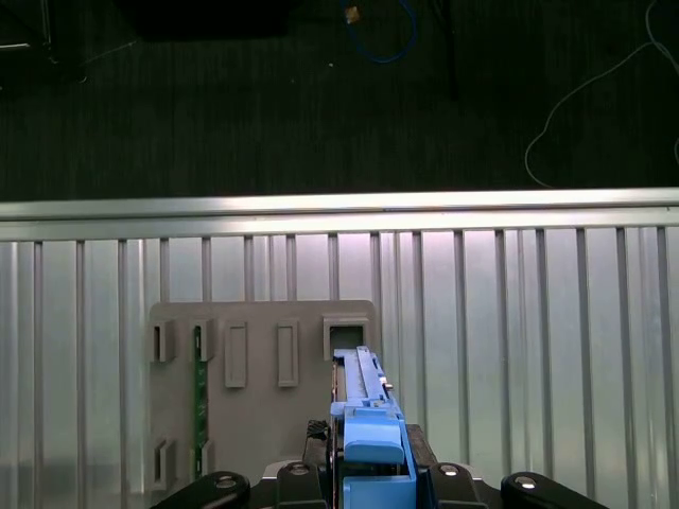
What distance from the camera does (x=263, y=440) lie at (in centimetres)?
37.9

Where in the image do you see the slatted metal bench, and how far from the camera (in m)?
(530, 350), 0.397 m

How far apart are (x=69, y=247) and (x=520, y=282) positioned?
426 mm

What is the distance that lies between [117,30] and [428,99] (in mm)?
912

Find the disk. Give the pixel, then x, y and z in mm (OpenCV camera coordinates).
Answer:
(370,440), at (9, 53, 123)

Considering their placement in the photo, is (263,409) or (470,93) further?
(470,93)

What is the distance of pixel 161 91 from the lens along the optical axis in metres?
1.183

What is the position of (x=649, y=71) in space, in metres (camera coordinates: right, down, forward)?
(0.923, -0.561, 1.236)

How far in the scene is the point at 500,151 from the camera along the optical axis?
1208 mm

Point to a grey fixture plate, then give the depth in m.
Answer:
[264, 404], 0.379 m

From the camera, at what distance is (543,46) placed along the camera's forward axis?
1.229 metres

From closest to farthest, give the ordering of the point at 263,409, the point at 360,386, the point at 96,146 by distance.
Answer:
1. the point at 360,386
2. the point at 263,409
3. the point at 96,146

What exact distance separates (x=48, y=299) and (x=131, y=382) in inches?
4.30

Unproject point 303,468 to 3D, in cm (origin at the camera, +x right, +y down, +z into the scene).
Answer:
(-1.0, 5.6, 11.2)

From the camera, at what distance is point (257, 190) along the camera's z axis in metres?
1.182

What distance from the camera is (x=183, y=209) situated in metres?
0.390

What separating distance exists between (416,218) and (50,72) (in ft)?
4.257

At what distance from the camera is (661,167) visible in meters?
1.221

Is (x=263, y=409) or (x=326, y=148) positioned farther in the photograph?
(x=326, y=148)

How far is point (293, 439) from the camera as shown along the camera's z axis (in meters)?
0.379
